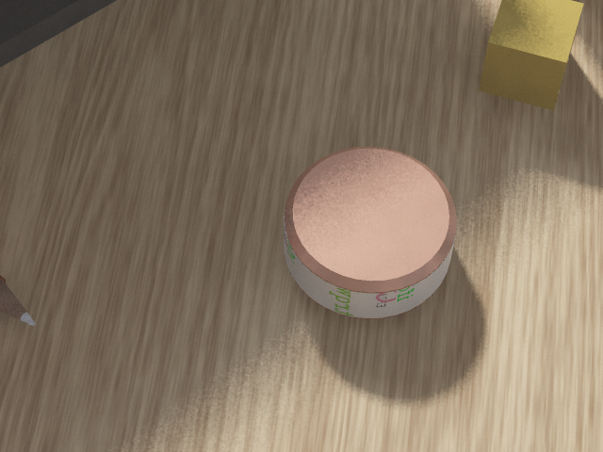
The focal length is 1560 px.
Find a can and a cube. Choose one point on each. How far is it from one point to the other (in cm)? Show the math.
Can: pixel (368, 232), depth ≈ 75.7 cm
Cube: pixel (530, 50), depth ≈ 81.0 cm
Offset across the image ≈ 12.8 cm
Depth offset = 81.0 - 75.7 = 5.3 cm
Total distance = sqrt(offset across the image^2 + depth offset^2) = sqrt(12.8^2 + 5.3^2) = 13.9 cm
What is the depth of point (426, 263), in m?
0.748
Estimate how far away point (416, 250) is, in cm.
75.2
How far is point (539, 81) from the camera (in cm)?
82.5
